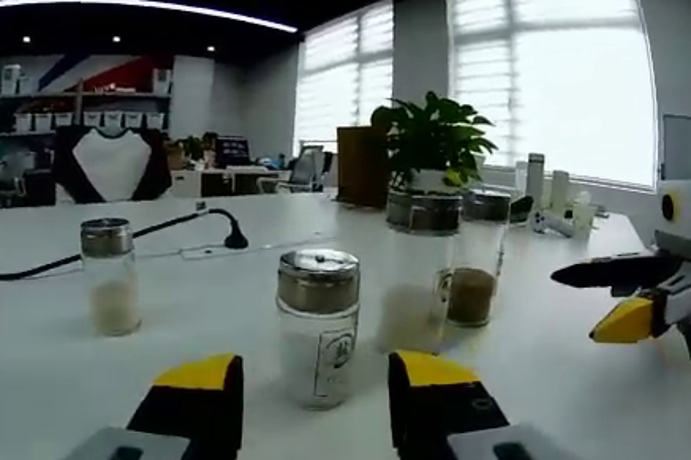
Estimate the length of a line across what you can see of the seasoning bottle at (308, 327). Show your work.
Physical size ≈ 4.1 cm
Edges: (280, 326), (358, 329)
Apparent size = √((358 − 280)² + (329 − 326)²) = 78 px
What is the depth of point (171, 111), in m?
4.589
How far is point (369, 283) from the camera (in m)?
0.378
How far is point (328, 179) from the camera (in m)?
1.890
